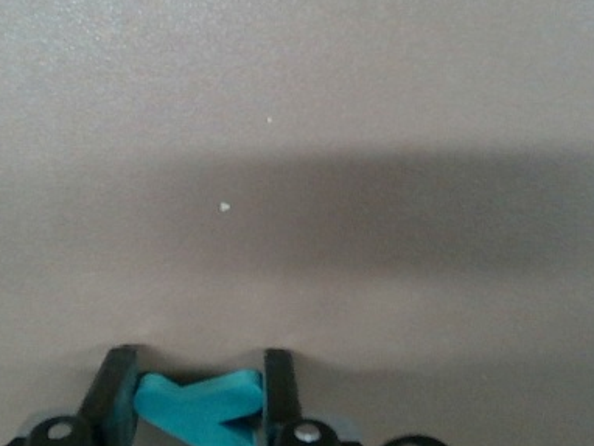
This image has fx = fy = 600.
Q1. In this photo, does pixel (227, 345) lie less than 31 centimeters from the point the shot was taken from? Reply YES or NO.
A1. YES

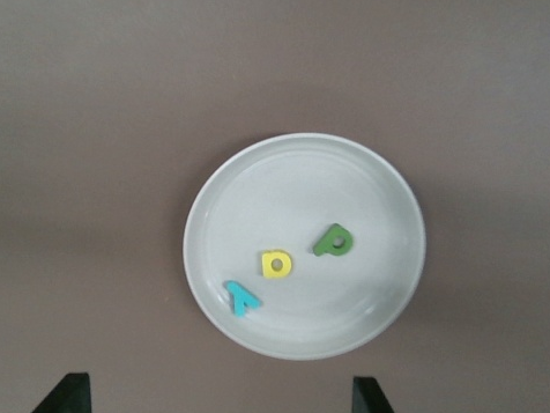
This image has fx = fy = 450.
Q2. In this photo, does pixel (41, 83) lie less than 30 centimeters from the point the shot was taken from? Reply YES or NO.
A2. NO

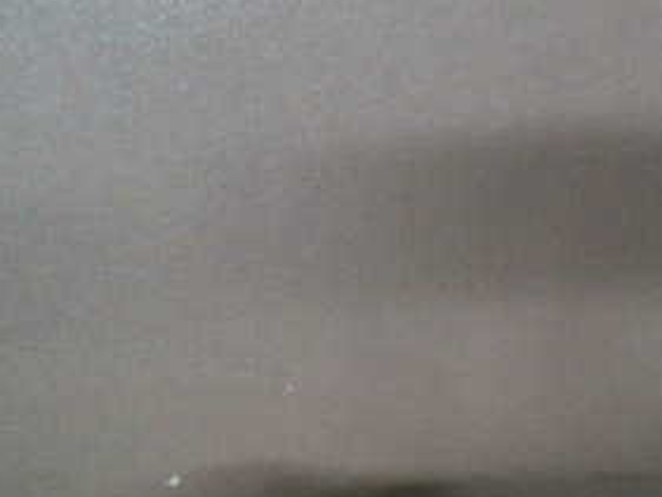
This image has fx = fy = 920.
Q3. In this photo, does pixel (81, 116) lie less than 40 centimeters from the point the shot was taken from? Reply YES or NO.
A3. YES

